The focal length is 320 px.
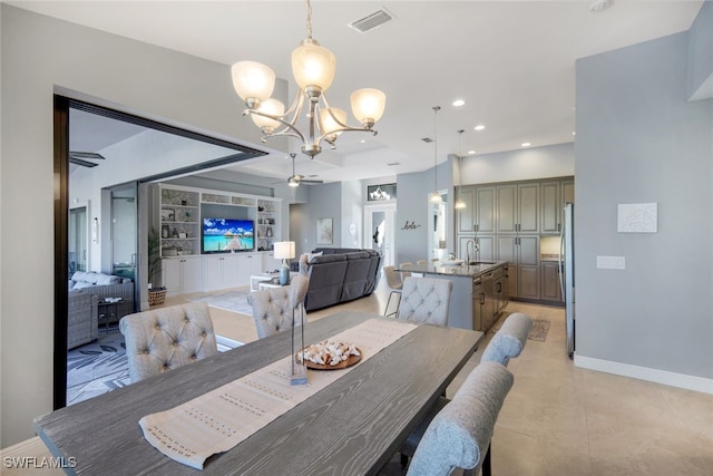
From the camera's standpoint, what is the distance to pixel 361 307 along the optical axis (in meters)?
5.91

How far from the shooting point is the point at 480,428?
68 centimetres

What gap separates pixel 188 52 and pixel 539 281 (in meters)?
6.29

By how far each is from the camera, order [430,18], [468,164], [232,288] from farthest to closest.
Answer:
[232,288] → [468,164] → [430,18]

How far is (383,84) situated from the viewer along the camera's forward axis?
140 inches

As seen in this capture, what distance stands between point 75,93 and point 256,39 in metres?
1.36

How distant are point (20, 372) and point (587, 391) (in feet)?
13.5

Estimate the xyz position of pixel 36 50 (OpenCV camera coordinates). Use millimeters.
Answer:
(-1990, -1163, 1986)

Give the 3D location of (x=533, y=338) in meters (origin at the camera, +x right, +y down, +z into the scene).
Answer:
(2.27, 1.29, 4.10)

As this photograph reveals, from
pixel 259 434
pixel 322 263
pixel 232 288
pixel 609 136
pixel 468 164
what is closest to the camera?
pixel 259 434

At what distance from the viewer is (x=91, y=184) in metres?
6.53

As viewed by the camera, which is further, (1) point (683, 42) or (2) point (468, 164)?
(2) point (468, 164)

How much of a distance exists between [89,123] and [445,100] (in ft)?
16.5

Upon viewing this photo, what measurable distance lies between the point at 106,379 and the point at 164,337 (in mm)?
2183

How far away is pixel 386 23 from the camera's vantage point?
8.15 feet

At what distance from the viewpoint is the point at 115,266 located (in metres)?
6.09

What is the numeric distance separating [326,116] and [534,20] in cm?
185

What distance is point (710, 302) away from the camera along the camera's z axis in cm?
270

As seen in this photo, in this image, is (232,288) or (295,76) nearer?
(295,76)

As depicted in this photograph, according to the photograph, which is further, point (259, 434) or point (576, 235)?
point (576, 235)

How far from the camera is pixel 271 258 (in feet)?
30.7

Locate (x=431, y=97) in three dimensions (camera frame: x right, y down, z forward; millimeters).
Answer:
(926, -1728, 3936)

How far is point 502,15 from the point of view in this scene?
2.43 meters
